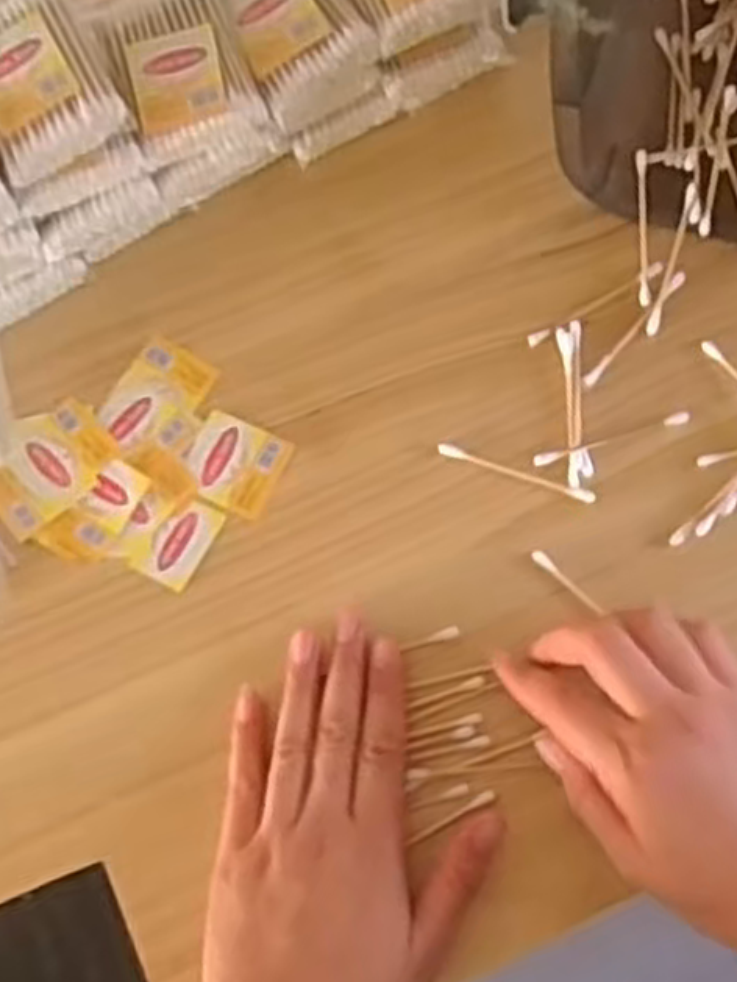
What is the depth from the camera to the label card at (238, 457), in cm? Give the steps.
Opposite edges: (193, 437), (277, 483)
Physical span across the view ≈ 4.4 cm
Span in pixels = sqrt((277 - 193)^2 + (483 - 437)^2) = 96 px
Focal length ≈ 1160 px
Depth = focal length * physical span / span in pixels = 1160 * 4.4 / 96 = 53.2 cm
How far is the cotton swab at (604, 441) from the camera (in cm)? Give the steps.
Opposite edges: (532, 465), (689, 416)
Physical span across the view ≈ 7.3 cm
Span in pixels = sqrt((689 - 532)^2 + (465 - 416)^2) = 164 px
Depth = focal length * physical span / span in pixels = 1160 * 7.3 / 164 = 51.6 cm
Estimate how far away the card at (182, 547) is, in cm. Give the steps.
Opposite edges: (201, 501), (153, 583)
Physical span across the view ≈ 4.2 cm
Span in pixels = sqrt((201 - 153)^2 + (583 - 501)^2) = 95 px
Depth = focal length * physical span / span in pixels = 1160 * 4.2 / 95 = 51.3 cm
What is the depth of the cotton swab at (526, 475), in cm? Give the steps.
Opposite edges: (437, 448), (596, 501)
Physical span across the view ≈ 7.4 cm
Span in pixels = sqrt((596 - 437)^2 + (501 - 448)^2) = 168 px
Depth = focal length * physical span / span in pixels = 1160 * 7.4 / 168 = 51.1 cm
